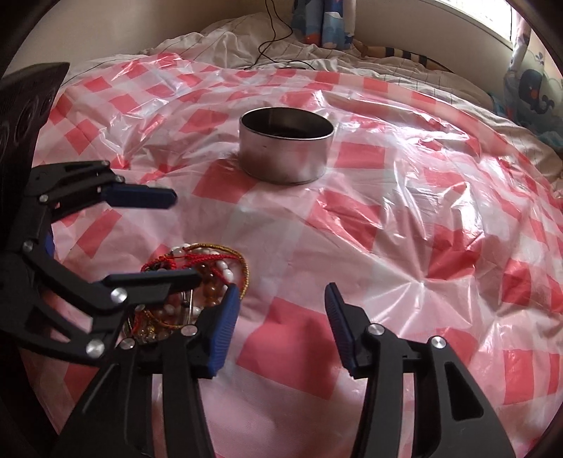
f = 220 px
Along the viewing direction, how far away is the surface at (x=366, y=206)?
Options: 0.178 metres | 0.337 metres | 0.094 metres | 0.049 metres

0.178 metres

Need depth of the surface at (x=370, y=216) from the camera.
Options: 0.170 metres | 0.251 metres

0.170 metres

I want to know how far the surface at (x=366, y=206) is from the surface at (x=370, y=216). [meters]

0.012 metres

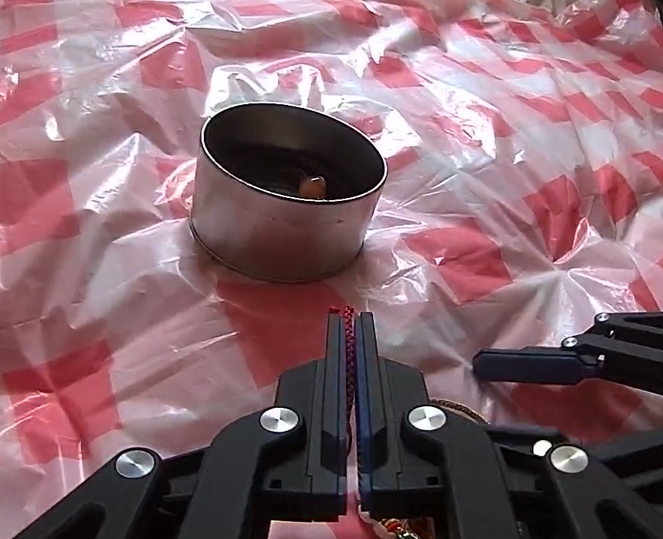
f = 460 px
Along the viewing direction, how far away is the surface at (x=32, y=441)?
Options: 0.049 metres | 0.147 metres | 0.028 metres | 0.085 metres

0.147 metres

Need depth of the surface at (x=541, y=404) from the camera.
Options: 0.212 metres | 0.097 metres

0.212 metres

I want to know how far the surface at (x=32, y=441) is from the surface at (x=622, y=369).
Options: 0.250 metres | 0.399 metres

0.250 metres

